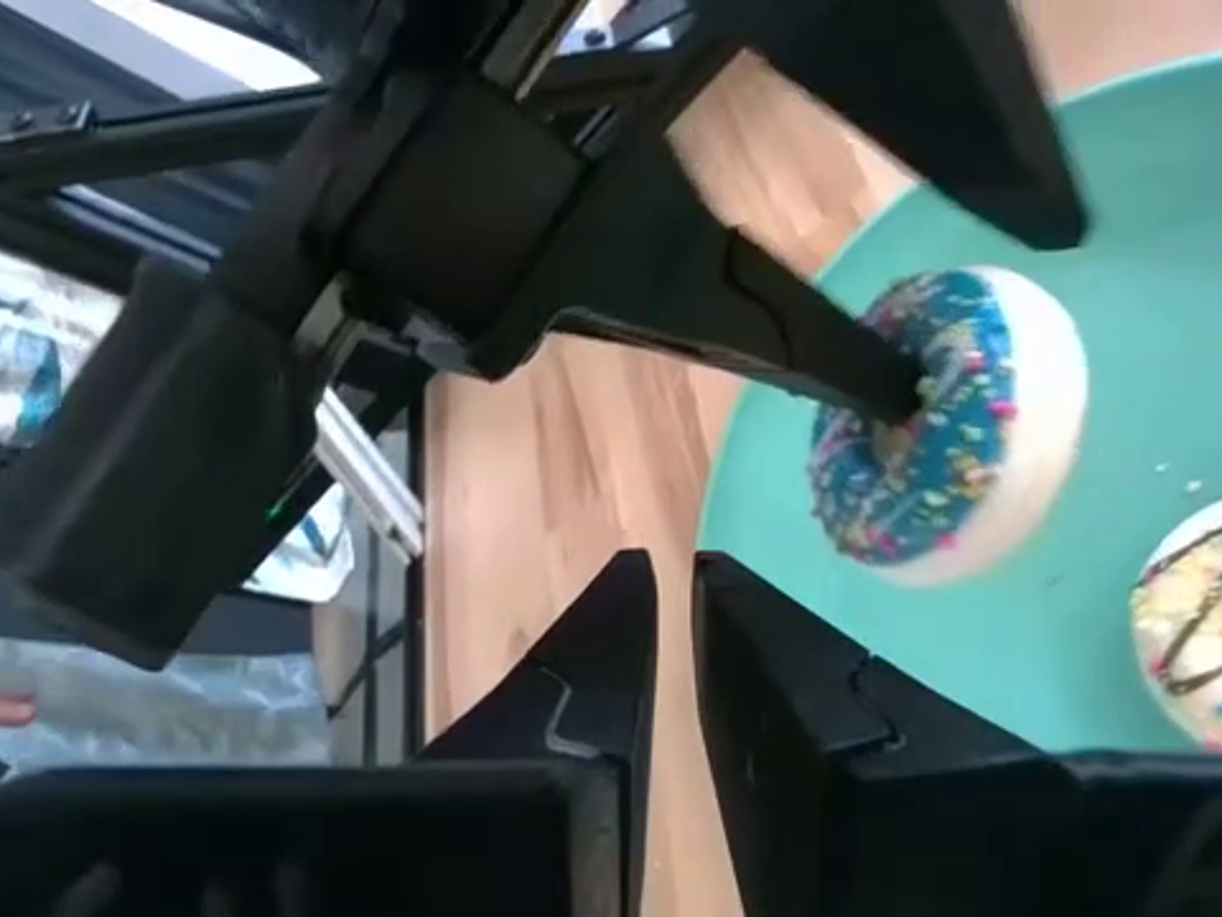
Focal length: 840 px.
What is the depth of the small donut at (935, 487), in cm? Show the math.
Physical size ~ 4.4 cm
Edges: (880, 575), (1020, 278)
Size in the image = sqrt((1020 - 880)**2 + (575 - 278)**2) = 328 px
Distance = focal length * physical size / size in the image = 840 * 4.4 / 328 = 11.3 cm
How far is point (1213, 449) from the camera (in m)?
0.164
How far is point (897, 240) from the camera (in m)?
0.222
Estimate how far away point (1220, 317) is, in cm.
17.0
